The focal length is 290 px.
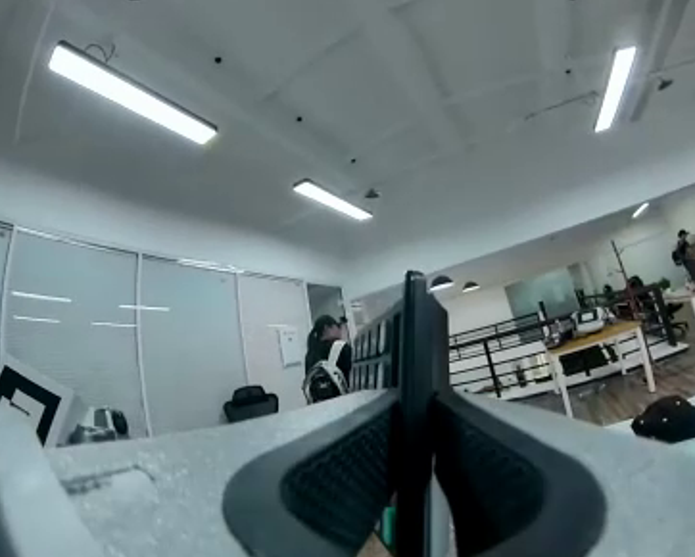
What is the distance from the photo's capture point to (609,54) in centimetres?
176.8

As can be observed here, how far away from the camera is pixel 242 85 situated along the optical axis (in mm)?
2408

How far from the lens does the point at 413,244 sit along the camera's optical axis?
14.664 ft

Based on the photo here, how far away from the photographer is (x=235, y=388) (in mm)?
2921

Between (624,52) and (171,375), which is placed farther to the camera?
(171,375)

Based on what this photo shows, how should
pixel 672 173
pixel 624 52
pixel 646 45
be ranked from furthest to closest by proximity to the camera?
1. pixel 672 173
2. pixel 646 45
3. pixel 624 52

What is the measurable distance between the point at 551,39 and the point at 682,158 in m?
2.851

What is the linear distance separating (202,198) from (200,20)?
1.887 meters

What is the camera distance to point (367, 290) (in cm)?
483.8

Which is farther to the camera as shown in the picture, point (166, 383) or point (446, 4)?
point (166, 383)

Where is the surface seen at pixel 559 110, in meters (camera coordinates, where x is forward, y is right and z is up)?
(2.734, 2.698, 2.210)

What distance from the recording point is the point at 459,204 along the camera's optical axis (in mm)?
4075

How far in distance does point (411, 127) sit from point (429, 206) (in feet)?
4.856

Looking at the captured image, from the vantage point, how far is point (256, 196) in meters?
3.842

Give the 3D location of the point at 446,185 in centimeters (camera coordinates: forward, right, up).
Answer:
(416.6, 150.6, 145.3)

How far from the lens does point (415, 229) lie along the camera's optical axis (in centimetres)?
447.3

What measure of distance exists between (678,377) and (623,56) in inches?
122.63
